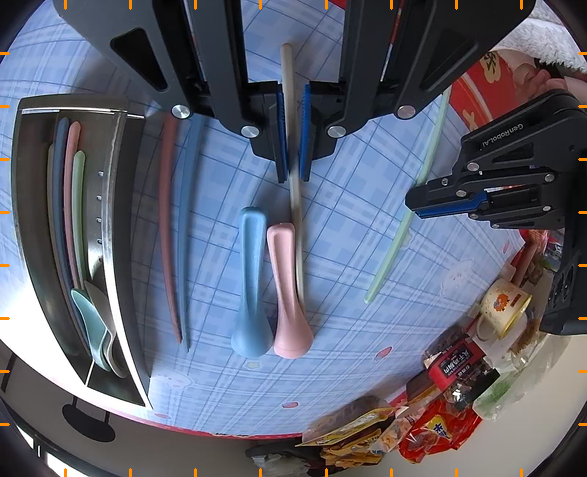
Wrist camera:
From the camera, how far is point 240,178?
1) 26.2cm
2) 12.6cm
2) 12.6cm
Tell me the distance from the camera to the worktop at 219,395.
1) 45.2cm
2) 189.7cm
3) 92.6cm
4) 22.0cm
4) 22.0cm
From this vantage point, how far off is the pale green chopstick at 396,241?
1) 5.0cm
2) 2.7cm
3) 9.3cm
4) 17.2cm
4) 17.2cm
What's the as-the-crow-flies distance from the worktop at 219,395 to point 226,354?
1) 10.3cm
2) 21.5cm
1) 10.3cm
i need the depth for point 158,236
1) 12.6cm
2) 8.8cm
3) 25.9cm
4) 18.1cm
1) 12.6cm
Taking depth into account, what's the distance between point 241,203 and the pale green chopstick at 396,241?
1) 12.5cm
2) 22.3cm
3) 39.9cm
1) 12.5cm
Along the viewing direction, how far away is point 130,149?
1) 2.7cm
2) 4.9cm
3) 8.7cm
3) 8.7cm
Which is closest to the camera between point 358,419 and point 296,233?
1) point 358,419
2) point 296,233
2) point 296,233
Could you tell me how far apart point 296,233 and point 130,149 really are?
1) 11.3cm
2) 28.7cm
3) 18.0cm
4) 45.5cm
1) 11.3cm
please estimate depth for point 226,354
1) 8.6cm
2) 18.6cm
2) 18.6cm
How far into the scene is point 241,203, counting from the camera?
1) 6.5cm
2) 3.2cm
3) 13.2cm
3) 13.2cm
